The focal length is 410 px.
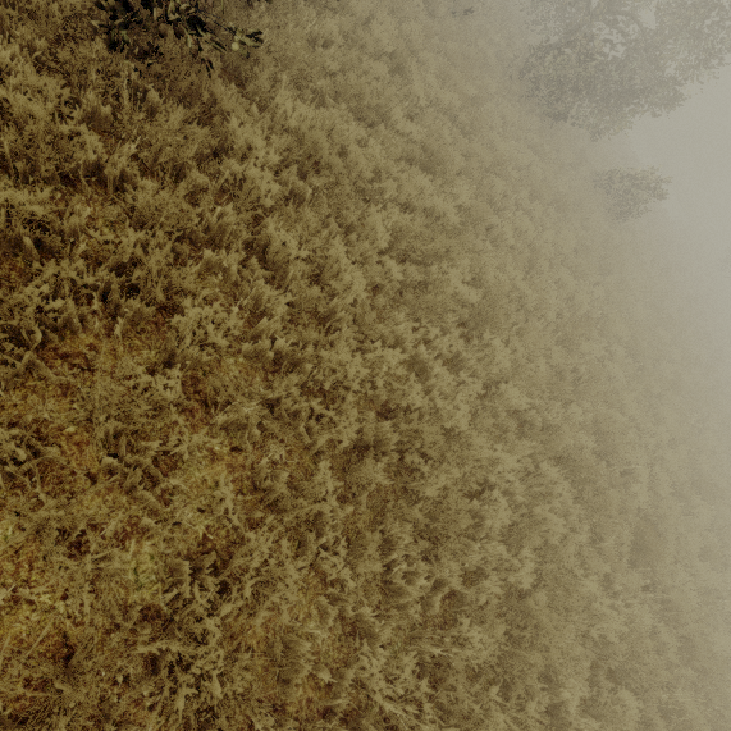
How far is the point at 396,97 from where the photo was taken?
7973 mm

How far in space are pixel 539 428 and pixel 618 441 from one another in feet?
8.37

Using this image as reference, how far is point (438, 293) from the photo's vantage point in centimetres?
626

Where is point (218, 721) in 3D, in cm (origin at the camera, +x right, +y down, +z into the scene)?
(-99, 241, 268)

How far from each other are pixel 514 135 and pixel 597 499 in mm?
11615

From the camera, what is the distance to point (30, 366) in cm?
300

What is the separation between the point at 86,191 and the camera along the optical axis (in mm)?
3788

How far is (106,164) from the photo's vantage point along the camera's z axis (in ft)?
12.7

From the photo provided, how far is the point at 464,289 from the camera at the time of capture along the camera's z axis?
684cm

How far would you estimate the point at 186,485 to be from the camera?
339 cm

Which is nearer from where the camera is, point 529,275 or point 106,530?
point 106,530

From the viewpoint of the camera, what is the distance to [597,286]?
12.2 metres

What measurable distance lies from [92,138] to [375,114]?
18.9 ft

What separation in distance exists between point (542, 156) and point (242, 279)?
13.6 metres

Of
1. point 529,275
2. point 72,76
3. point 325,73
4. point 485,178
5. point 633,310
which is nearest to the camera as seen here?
point 72,76

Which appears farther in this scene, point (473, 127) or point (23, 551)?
point (473, 127)

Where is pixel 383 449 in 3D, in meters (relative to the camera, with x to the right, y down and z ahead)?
(0.20, 0.98, 4.70)

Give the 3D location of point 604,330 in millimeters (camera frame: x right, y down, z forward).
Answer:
(6421, -910, 11214)

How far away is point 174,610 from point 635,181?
854 inches

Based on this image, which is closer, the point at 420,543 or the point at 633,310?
the point at 420,543

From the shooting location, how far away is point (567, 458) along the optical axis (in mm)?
7760

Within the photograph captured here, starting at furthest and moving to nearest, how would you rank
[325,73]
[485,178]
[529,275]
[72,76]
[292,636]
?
1. [485,178]
2. [529,275]
3. [325,73]
4. [72,76]
5. [292,636]

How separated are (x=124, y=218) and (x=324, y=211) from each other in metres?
2.59
